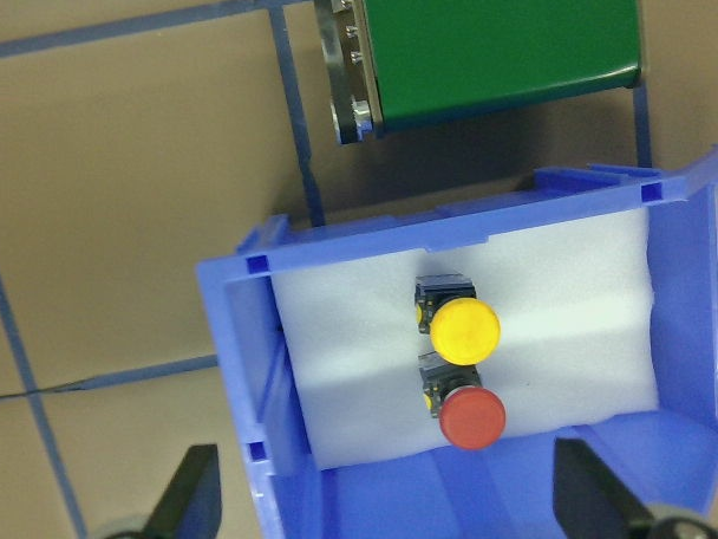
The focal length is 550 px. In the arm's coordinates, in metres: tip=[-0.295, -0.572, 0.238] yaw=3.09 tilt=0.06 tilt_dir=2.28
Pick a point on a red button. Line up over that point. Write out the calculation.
Red button: pixel (472, 415)
Spot straight below the gripper: (347, 292)
Offset right in the picture ≈ 0.065 m
Offset up in the picture ≈ -0.057 m
Picture right, in the arm's axes = (cos(yaw), sin(yaw)) = (cos(3.09), sin(3.09)) = (-0.999, 0.052)
Picture up, in the arm's axes = (-sin(yaw), cos(yaw)) = (-0.052, -0.999)
Move = offset right × picture right + offset up × picture up = 0.065 × (-0.999, 0.052) + (-0.057) × (-0.052, -0.999) = (-0.062, 0.060) m
Target = tip + move = (-0.295, -0.572) + (-0.062, 0.060) = (-0.357, -0.512) m
Distance to move = √((-0.062)² + 0.060²) = 0.086 m
Lined up already (within 0.02 m)? 0.086 ≥ 0.02, so no
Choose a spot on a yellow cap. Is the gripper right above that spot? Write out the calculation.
Yellow cap: pixel (464, 329)
Spot straight below the gripper: (347, 292)
Offset right in the picture ≈ 0.059 m
Offset up in the picture ≈ -0.005 m
Picture right, in the arm's axes = (cos(yaw), sin(yaw)) = (cos(3.09), sin(3.09)) = (-0.999, 0.052)
Picture up, in the arm's axes = (-sin(yaw), cos(yaw)) = (-0.052, -0.999)
Move = offset right × picture right + offset up × picture up = 0.059 × (-0.999, 0.052) + (-0.005) × (-0.052, -0.999) = (-0.059, 0.008) m
Target = tip + move = (-0.295, -0.572) + (-0.059, 0.008) = (-0.354, -0.564) m
Distance to move = √((-0.059)² + 0.008²) = 0.060 m
Lined up (within 0.02 m)? 0.060 ≥ 0.02, so no
